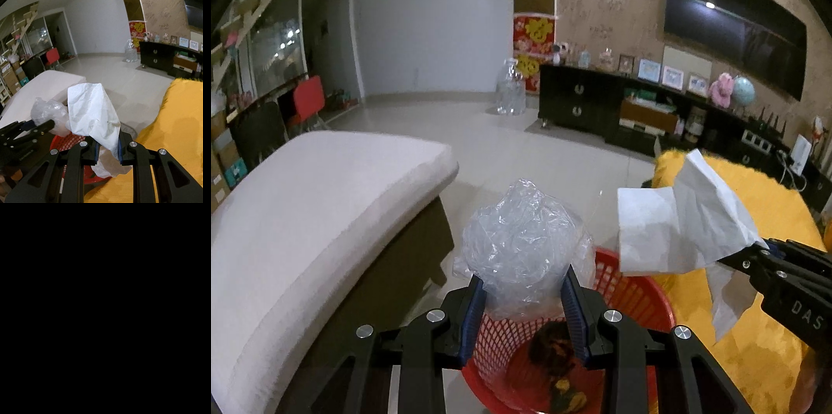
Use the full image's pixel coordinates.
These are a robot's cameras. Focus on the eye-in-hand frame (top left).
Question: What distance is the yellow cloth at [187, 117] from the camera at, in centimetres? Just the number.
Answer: 20.4

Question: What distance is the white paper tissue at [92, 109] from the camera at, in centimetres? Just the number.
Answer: 10.2

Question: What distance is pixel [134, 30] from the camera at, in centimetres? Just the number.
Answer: 135.5

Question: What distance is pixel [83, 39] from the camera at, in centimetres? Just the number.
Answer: 260.7

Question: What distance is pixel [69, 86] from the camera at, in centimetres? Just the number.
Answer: 47.9

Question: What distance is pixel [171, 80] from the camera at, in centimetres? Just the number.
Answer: 97.4

